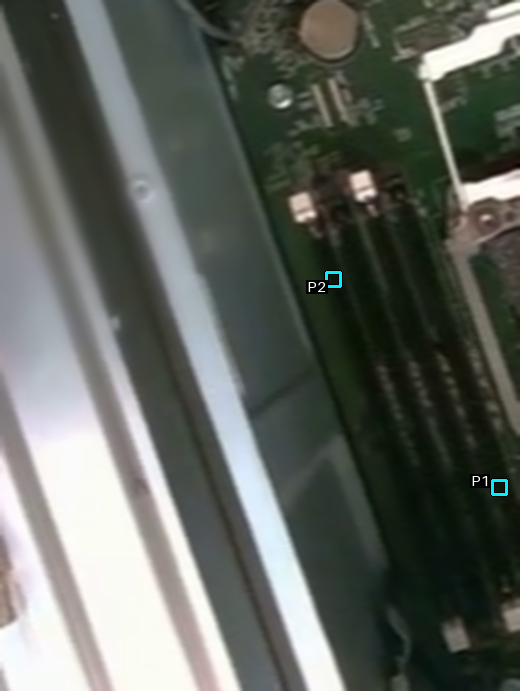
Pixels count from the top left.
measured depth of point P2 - 32.5 cm
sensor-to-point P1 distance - 32.1 cm
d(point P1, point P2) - 8.9 cm
